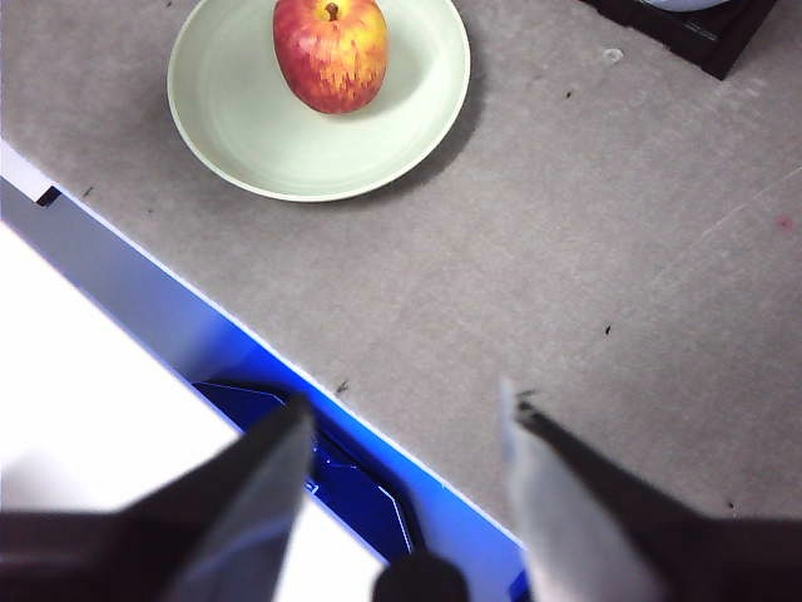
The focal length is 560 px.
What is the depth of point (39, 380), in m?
0.34
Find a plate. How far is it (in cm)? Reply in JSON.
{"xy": [239, 119], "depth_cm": 38.5}
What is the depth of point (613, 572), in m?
0.08
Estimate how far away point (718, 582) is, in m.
0.06
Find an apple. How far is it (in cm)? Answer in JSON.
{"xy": [332, 53], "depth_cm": 32.6}
